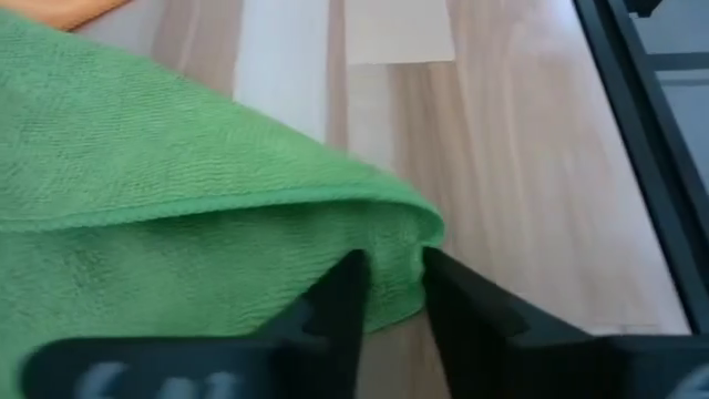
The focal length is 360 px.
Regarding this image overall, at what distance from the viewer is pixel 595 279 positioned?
0.10 m

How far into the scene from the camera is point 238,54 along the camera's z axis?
0.439ft

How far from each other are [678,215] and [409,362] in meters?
0.09

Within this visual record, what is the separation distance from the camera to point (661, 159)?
112 millimetres

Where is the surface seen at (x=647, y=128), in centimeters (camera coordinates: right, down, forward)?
(9.5, -2.4, 11.6)

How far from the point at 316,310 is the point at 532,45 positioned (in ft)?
0.40

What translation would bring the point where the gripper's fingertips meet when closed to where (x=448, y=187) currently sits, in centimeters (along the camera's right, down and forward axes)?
(1.8, -2.4, 0.2)

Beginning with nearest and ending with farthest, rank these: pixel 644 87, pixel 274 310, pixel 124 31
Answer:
pixel 274 310 < pixel 644 87 < pixel 124 31

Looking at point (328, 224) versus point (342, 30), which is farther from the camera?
point (342, 30)

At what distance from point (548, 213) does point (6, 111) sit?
0.575 ft

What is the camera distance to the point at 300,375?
0.04 meters

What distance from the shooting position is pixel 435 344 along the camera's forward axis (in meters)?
0.09

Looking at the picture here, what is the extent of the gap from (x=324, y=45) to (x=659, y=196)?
12.1cm

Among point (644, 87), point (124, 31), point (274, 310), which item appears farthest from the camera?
point (124, 31)

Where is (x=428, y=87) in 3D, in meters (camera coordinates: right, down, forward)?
(0.025, -0.041, 0.125)

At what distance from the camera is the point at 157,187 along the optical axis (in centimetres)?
9.8

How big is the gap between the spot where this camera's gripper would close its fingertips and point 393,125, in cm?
4.6

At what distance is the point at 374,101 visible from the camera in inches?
4.88

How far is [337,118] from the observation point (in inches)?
4.81

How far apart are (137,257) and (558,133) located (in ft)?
0.45

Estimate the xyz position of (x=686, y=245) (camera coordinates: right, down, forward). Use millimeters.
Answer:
(94, 12, 102)

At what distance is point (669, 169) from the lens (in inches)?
4.36

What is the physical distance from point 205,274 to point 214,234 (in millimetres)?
12

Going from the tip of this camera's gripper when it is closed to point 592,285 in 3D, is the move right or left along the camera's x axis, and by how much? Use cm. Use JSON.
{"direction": "right", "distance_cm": 5.6}

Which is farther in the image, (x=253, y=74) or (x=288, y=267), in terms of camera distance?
(x=253, y=74)

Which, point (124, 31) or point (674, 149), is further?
point (124, 31)

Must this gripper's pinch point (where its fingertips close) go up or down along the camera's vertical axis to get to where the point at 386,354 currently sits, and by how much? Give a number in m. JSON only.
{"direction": "down", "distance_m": 0.021}
